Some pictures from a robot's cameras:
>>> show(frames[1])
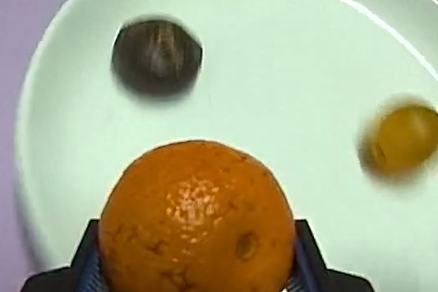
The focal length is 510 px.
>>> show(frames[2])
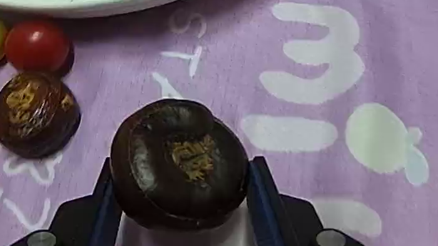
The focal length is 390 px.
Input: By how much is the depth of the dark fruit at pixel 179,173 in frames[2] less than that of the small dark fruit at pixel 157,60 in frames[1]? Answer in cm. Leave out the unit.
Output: 12.4
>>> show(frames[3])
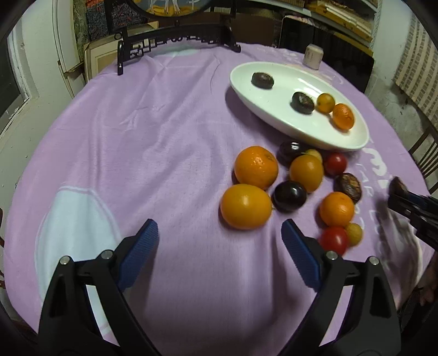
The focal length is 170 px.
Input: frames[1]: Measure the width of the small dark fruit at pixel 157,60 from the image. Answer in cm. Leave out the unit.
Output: 4.1
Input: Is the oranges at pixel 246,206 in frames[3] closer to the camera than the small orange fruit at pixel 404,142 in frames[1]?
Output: yes
